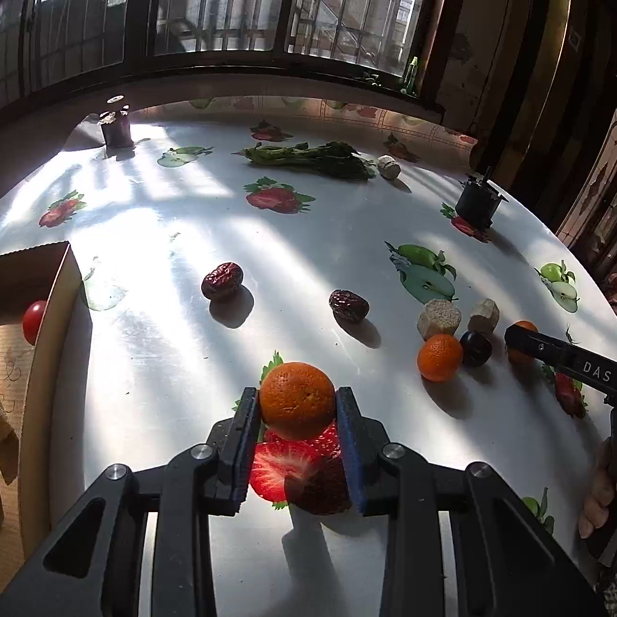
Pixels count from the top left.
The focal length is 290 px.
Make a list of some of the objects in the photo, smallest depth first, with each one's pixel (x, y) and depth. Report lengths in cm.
1. dried red date: [221, 283]; 18.1 cm
2. beige cylindrical piece: [437, 316]; 18.8 cm
3. dried red date: [346, 305]; 18.8 cm
4. beige cylindrical piece: [484, 317]; 19.3 cm
5. green leafy vegetable: [332, 159]; 34.5 cm
6. beige cylindrical piece: [387, 166]; 36.8 cm

